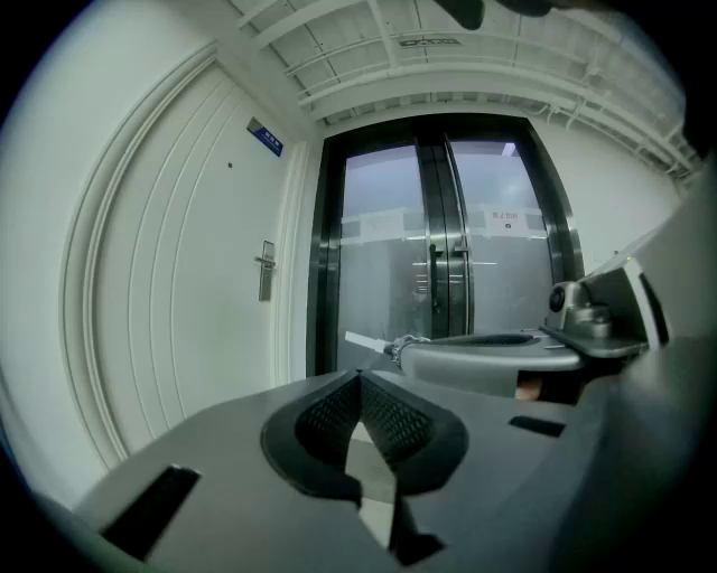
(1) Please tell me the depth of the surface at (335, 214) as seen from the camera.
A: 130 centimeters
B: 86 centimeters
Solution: A
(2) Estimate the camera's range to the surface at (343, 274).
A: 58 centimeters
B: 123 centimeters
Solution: B
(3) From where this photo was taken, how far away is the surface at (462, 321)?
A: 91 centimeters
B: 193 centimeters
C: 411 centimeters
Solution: A
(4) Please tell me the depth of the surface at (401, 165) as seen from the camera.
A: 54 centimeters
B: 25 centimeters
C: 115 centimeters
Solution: C
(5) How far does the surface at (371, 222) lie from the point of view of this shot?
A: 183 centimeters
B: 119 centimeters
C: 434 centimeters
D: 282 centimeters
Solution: B
